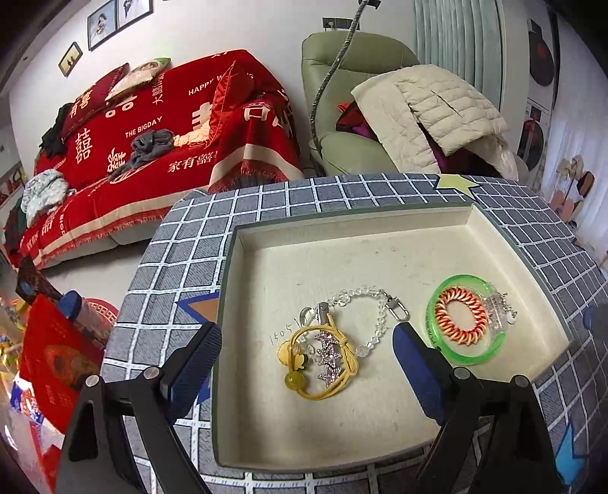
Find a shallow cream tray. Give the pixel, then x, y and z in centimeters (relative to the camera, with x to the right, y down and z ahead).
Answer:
(342, 227), at (3.7, -3.4, 24.2)

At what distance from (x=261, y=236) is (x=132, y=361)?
181 mm

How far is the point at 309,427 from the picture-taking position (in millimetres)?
124

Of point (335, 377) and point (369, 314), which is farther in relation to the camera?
point (369, 314)

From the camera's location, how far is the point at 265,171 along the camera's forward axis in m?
0.78

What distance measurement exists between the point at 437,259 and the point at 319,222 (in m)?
0.13

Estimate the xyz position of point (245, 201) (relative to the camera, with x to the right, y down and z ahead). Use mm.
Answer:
(-89, -86, 326)

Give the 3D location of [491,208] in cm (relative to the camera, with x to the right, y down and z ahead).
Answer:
(29.7, -8.3, 28.5)

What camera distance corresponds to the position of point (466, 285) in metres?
0.17

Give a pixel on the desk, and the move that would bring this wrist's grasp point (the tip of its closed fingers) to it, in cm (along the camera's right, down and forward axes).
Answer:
(182, 243), offset (-15.8, -5.6, 13.9)

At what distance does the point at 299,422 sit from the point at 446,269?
7.63 inches

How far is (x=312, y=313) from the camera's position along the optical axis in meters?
0.18

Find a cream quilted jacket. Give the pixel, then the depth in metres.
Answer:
[436,110], 0.460 metres

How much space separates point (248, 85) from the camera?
83.3 cm

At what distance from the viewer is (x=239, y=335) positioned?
17.2 centimetres

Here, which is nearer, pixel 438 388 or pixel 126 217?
pixel 438 388

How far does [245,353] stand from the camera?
164 mm

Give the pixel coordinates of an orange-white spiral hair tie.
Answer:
(460, 315)

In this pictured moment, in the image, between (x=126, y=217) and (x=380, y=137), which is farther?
(x=126, y=217)

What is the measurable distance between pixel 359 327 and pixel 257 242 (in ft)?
0.44

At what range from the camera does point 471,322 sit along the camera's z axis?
6.34 inches

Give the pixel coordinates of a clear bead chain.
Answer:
[366, 304]

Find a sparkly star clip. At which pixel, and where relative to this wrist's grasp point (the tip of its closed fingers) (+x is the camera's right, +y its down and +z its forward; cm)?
[329,355], offset (1.6, 3.0, 2.0)
